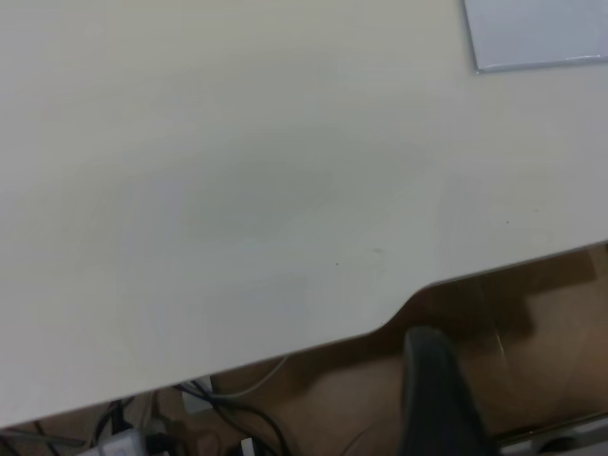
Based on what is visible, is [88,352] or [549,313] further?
[549,313]

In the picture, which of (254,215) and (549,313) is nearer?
(254,215)

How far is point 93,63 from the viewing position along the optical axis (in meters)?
0.504

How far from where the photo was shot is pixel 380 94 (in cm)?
49.8

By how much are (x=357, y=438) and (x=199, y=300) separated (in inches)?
27.70

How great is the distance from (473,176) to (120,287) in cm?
29.5

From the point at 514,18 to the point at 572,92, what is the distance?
0.084 meters

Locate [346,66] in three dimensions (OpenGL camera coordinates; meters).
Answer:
(0.031, 0.147, -0.505)

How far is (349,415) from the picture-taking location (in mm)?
1063

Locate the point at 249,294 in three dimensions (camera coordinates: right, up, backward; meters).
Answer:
(-0.047, -0.047, -0.450)

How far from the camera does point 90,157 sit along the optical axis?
1.573ft

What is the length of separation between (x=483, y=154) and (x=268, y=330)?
22.8 centimetres

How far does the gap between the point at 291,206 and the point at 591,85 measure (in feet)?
0.915

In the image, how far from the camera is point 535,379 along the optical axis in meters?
1.134

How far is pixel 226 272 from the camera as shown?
45.4cm

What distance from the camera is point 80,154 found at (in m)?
0.480

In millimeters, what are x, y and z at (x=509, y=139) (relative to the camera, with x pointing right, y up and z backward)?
(166, 80, -489)

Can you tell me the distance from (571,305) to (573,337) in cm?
6.5

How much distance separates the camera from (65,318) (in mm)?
443

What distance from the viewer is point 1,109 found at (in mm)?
491
